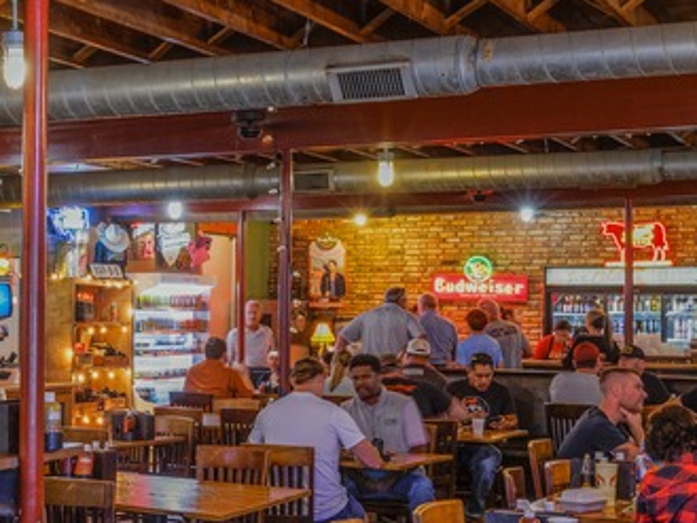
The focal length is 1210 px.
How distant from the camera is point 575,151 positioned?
1186cm

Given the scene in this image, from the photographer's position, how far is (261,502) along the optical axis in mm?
5491

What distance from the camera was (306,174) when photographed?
12.1m

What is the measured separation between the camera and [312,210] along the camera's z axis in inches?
567

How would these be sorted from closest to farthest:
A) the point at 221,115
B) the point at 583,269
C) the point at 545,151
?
the point at 221,115 < the point at 545,151 < the point at 583,269

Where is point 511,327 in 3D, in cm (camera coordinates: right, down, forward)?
(164, 66, 1209)

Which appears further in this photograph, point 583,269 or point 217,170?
point 583,269

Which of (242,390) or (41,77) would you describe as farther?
(242,390)

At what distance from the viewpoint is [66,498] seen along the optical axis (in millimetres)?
5125

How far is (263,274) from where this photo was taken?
61.7ft

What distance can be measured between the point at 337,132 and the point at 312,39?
4.18 feet

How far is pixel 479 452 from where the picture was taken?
28.9 feet

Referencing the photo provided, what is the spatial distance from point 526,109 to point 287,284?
2640 mm

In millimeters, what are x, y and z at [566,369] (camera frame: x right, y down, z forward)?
(1840, 916, 10070)

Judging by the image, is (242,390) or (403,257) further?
(403,257)

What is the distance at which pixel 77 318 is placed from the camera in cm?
1525

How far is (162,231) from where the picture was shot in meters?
17.2

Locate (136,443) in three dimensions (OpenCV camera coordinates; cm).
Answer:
(-131, 115, 787)

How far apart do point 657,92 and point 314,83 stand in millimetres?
2371

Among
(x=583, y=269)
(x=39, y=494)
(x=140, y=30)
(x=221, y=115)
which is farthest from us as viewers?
(x=583, y=269)

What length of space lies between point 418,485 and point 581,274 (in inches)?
331

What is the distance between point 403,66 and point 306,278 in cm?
1138

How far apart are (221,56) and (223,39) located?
1.11 feet
